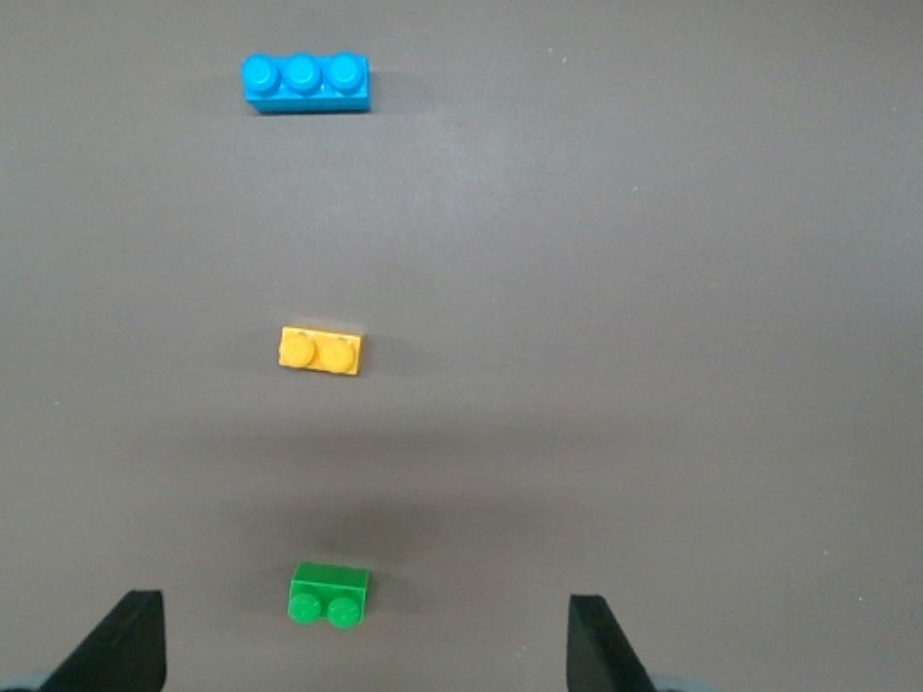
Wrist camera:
If this photo were rotated 180 degrees, would the blue three-stud brick at pixel (x=304, y=82) end up right of centre?
Answer:
yes
If the photo is trimmed a little at a time from the bottom, which of the green two-stud brick at pixel (x=329, y=595) or the yellow block at pixel (x=322, y=350) gets cut off first?
Answer:
the green two-stud brick
